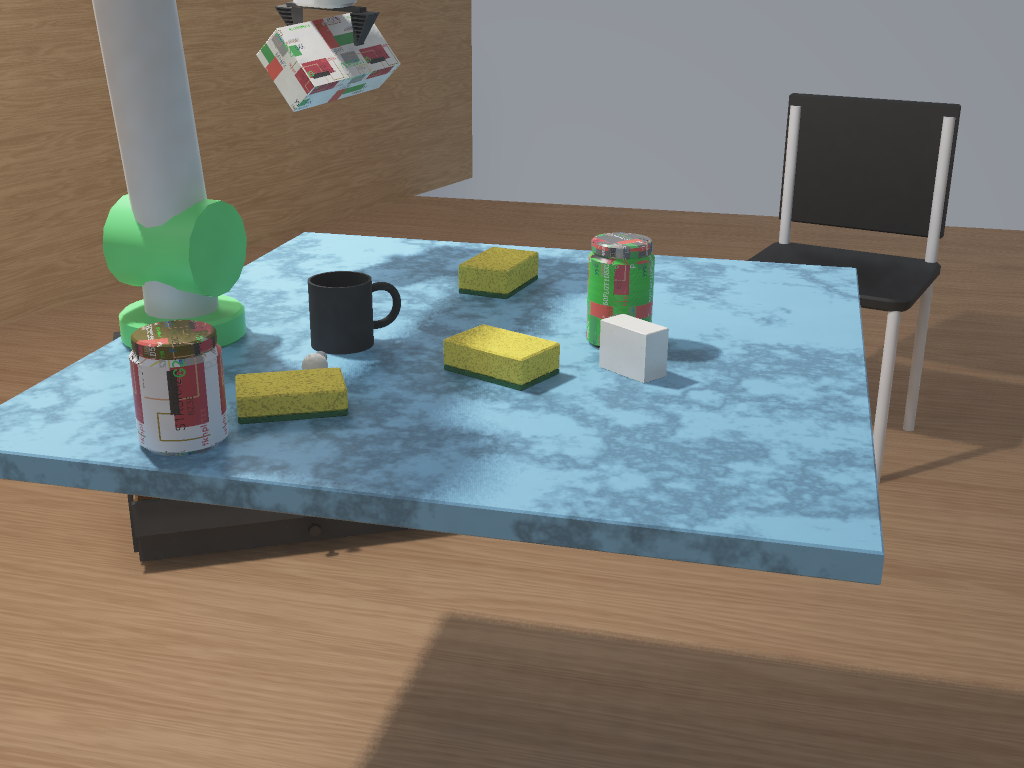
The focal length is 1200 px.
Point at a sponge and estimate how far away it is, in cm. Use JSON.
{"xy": [502, 357], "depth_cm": 126.6}
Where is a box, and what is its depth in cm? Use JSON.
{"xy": [325, 61], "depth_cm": 158.6}
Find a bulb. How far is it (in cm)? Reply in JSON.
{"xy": [315, 361], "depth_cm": 127.9}
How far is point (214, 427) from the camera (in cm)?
110.8
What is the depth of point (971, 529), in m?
2.652
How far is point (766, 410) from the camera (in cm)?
121.8
